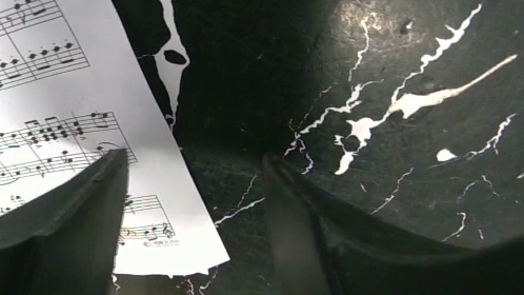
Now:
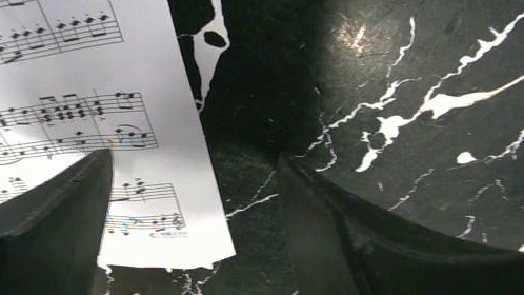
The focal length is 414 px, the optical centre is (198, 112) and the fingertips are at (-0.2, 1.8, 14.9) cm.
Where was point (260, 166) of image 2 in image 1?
[240, 174]
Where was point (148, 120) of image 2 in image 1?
[124, 137]
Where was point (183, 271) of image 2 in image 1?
[184, 277]
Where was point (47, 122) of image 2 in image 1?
[35, 144]
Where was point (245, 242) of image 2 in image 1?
[238, 247]
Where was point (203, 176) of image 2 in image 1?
[184, 186]
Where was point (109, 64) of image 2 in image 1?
[81, 88]
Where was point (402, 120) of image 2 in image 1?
[372, 122]
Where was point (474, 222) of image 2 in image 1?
[466, 219]
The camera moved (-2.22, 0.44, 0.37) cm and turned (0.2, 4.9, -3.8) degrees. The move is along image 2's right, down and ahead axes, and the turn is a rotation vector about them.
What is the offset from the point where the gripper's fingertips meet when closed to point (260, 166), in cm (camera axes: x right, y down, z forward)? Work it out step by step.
Same point in image 1: (240, 174)
Lens distortion: small
Without the rotation = (240, 174) rotated by (-0.2, -4.9, 3.8) degrees = (200, 177)
Parallax in x = 200 - 260 = -60 px
Pixels from centre = 200 - 198 = 2 px
Depth = (focal length * move right - pixels from centre * move ahead) / parallax = (414 * (-2.22) - 2 * 0.37) / (-60) = (-919.08 - 0.74) / (-60) = -919.82 / (-60) = 15.3 cm
Right of the camera = (x - centre x) * depth / focal length = (260 - 198) * 15.3 / 414 = 2.3 cm
Down from the camera = (y - centre y) * depth / focal length = (166 - 112) * 15.3 / 414 = 2.0 cm
From the fingertips = (right, down, depth) - fingertips = (2.3, 2.0, 15.3) - (-0.2, 1.8, 14.9) = (2.5, 0.2, 0.4) cm
Is that point where the fingertips would close? maybe
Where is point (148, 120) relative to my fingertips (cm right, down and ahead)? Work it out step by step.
Same point in image 1: (124, 137)
Lens distortion: small
Without the rotation = (124, 137) rotated by (-0.2, -4.9, 3.8) degrees = (85, 133)
Parallax in x = 85 - 148 = -63 px
Pixels from centre = 85 - 198 = -113 px
Depth = (focal length * move right - pixels from centre * move ahead) / parallax = (414 * (-2.22) - (-113) * 0.37) / (-63) = (-919.08 - (-41.81)) / (-63) = -877.27 / (-63) = 13.9 cm
Right of the camera = (x - centre x) * depth / focal length = (148 - 198) * 13.9 / 414 = -1.7 cm
Down from the camera = (y - centre y) * depth / focal length = (120 - 112) * 13.9 / 414 = 0.3 cm
From the fingertips = (right, down, depth) - fingertips = (-1.7, 0.3, 13.9) - (-0.2, 1.8, 14.9) = (-1.5, -1.5, -1.0) cm
Is that point where the fingertips would close? maybe
